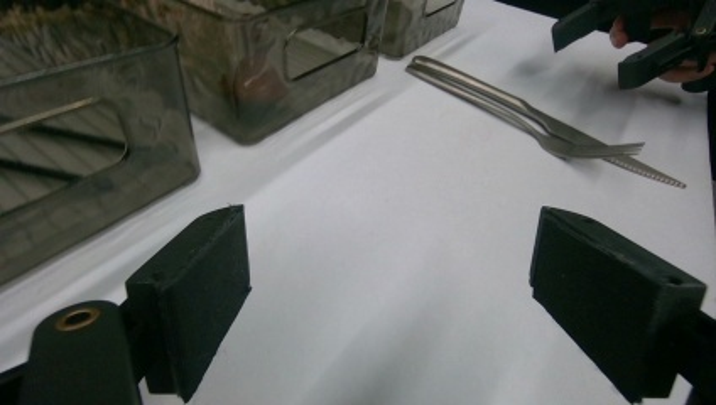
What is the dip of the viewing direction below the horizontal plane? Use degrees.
46

